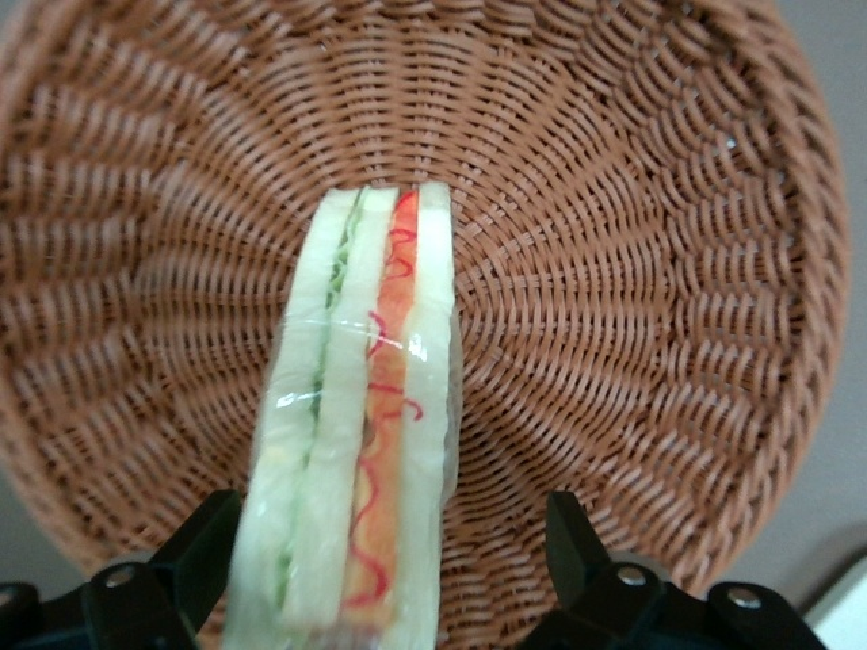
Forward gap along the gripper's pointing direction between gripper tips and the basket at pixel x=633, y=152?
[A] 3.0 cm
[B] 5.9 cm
B
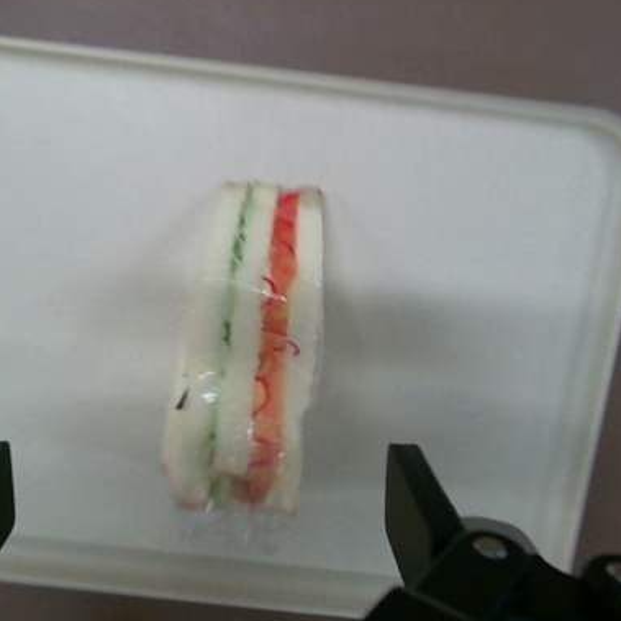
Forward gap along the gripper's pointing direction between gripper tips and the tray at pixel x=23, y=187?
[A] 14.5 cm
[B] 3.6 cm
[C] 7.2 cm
A
